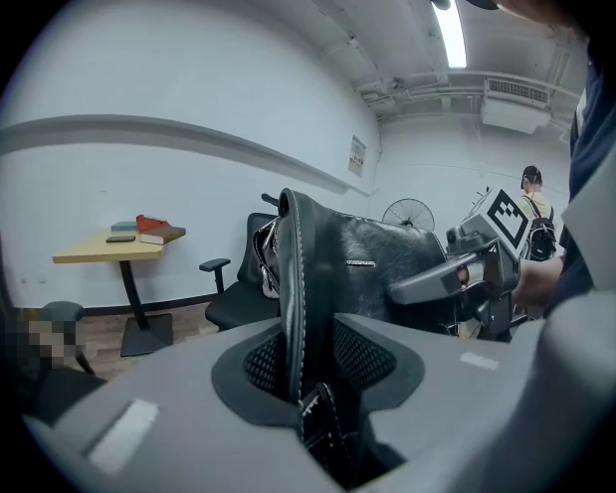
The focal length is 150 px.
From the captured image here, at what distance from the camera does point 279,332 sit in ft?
0.26

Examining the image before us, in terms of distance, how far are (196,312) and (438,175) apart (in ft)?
11.30

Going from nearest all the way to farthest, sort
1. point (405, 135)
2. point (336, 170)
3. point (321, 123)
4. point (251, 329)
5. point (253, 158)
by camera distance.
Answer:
point (251, 329) < point (253, 158) < point (321, 123) < point (336, 170) < point (405, 135)

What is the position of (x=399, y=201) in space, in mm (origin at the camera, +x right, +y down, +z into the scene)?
(1390, -693, 2015)

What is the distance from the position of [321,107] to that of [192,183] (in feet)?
4.99

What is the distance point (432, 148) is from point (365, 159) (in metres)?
1.15

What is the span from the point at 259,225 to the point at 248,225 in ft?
0.28

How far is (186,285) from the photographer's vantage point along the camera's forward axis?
1.06m

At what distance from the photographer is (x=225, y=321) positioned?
57.7 cm

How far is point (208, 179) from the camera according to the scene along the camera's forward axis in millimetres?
982

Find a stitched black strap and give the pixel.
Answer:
[327,418]

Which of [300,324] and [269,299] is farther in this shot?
[269,299]

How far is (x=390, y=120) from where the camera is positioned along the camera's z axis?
2.05m

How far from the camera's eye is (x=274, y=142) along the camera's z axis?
111.4cm

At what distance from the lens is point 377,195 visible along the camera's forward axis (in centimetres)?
237.4

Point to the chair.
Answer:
(238, 291)

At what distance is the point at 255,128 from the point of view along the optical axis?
975 mm

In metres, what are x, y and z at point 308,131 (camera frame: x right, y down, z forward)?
(-0.007, -1.161, 1.297)

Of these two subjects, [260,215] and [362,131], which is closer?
[260,215]
